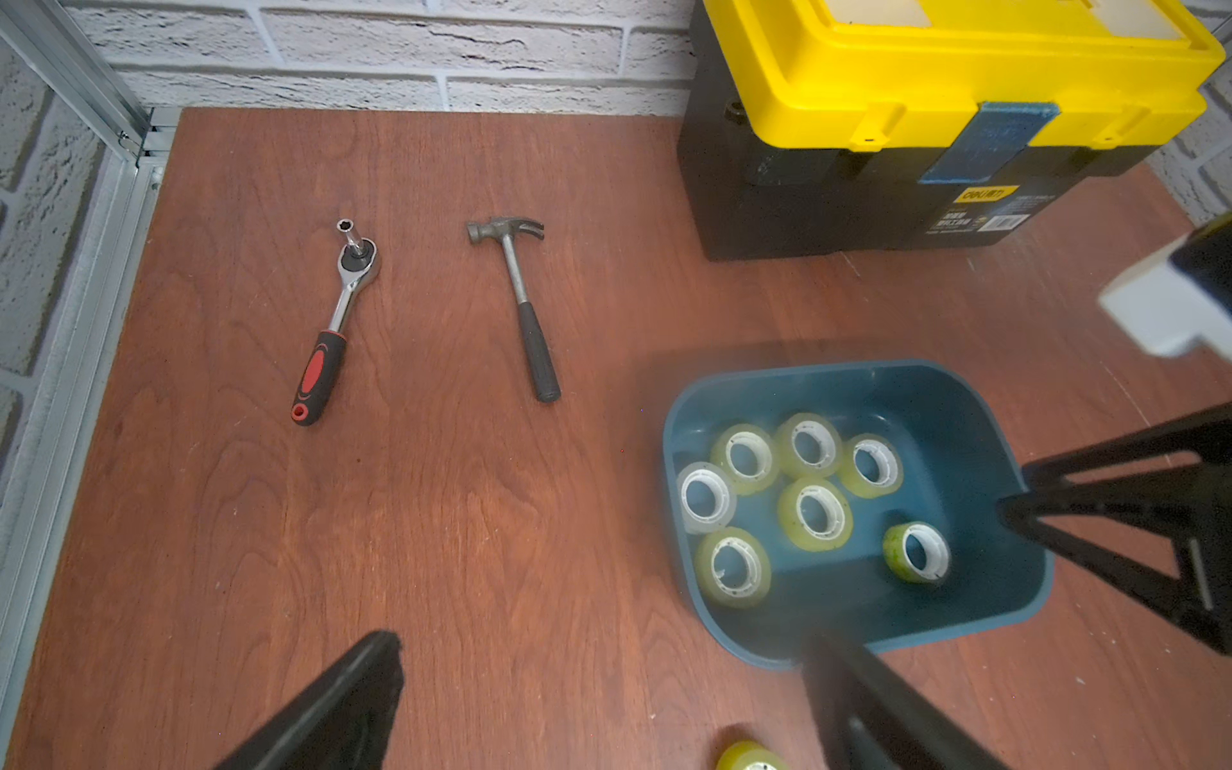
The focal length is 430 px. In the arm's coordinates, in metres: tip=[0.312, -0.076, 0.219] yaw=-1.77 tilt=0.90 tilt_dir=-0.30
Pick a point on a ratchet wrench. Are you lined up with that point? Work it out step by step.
Ratchet wrench: at (357, 258)
Where the gripper would land if lowered vertically: (568, 615)
Error right in the picture ≈ -0.182 m
Error up in the picture ≈ 0.248 m
Picture right, in the arm's axes = (cos(yaw), sin(yaw)) = (cos(-1.77), sin(-1.77)) = (-0.198, -0.980)
Picture up, in the arm's axes = (-sin(yaw), cos(yaw)) = (0.980, -0.198)
Move = error right × picture right + error up × picture up = -0.182 × (-0.198, -0.980) + 0.248 × (0.980, -0.198) = (0.279, 0.129) m
Target = tip + move = (0.312, -0.076) + (0.279, 0.129) = (0.591, 0.053) m
Length of the move = √(0.279² + 0.129²) = 0.307 m
Lined up (within 0.02 m)? 0.307 ≥ 0.02, so no
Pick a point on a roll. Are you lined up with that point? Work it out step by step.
Roll: at (742, 595)
Where the gripper would land if lowered vertically: (568, 615)
Error right in the picture ≈ 0.117 m
Error up in the picture ≈ 0.011 m
Picture right, in the arm's axes = (cos(yaw), sin(yaw)) = (cos(-1.77), sin(-1.77)) = (-0.198, -0.980)
Picture up, in the arm's axes = (-sin(yaw), cos(yaw)) = (0.980, -0.198)
Move = error right × picture right + error up × picture up = 0.117 × (-0.198, -0.980) + 0.011 × (0.980, -0.198) = (-0.012, -0.117) m
Target = tip + move = (0.312, -0.076) + (-0.012, -0.117) = (0.300, -0.193) m
Length of the move = √((-0.012)² + (-0.117)²) = 0.118 m
Lined up (within 0.02 m)? 0.118 ≥ 0.02, so no
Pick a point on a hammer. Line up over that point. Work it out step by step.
Hammer: at (498, 228)
Where the gripper would land if lowered vertically: (568, 615)
Error right in the picture ≈ -0.073 m
Error up in the picture ≈ 0.288 m
Picture right, in the arm's axes = (cos(yaw), sin(yaw)) = (cos(-1.77), sin(-1.77)) = (-0.198, -0.980)
Picture up, in the arm's axes = (-sin(yaw), cos(yaw)) = (0.980, -0.198)
Move = error right × picture right + error up × picture up = -0.073 × (-0.198, -0.980) + 0.288 × (0.980, -0.198) = (0.297, 0.015) m
Target = tip + move = (0.312, -0.076) + (0.297, 0.015) = (0.609, -0.061) m
Length of the move = √(0.297² + 0.015²) = 0.297 m
Lined up to begin with (within 0.02 m)? 0.297 ≥ 0.02, so no
